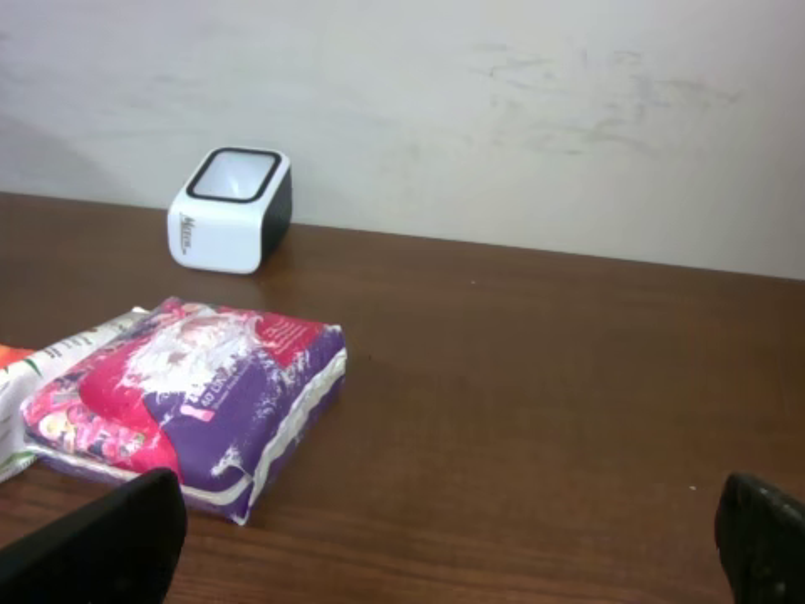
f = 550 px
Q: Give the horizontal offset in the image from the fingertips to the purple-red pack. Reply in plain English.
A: 12.9 cm left or so.
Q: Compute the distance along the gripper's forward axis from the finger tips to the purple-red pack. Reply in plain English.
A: It's 15.5 cm.
